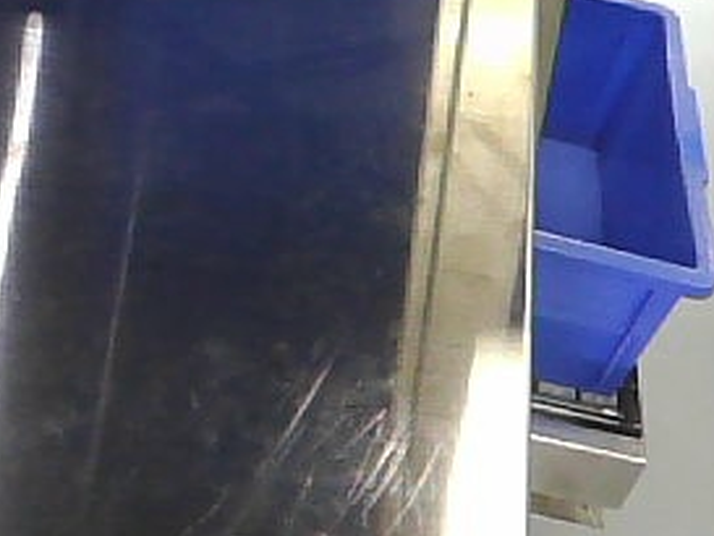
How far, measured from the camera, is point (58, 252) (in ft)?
1.378

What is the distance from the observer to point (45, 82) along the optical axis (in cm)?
47.4

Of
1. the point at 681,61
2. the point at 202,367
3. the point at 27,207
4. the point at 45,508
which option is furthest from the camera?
the point at 681,61

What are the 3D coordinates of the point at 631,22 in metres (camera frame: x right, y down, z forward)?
(0.266, -0.237, 1.234)

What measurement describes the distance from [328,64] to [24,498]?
0.206 meters

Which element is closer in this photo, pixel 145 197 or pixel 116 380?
pixel 116 380

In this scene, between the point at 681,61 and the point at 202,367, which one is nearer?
the point at 202,367

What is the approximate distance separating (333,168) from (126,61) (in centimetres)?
9.6

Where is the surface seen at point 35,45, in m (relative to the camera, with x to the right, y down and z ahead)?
(-0.123, -0.085, 0.489)

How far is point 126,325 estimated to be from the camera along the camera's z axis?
1.319 ft

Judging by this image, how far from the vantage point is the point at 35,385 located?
386mm

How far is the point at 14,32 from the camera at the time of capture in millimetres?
493

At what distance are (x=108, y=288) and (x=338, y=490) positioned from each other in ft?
0.328

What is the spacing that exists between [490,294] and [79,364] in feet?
0.424

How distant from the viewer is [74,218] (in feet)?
1.413

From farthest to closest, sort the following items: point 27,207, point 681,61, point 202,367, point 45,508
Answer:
point 681,61, point 27,207, point 202,367, point 45,508

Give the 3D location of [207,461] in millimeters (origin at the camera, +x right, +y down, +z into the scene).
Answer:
(-42, 53, 374)

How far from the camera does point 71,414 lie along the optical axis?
1.249 ft

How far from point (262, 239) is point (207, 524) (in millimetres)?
103

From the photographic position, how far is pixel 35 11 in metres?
0.503

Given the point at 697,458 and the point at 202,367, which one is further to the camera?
the point at 697,458

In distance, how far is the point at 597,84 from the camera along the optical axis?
1.296m

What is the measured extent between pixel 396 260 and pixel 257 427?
0.254 ft
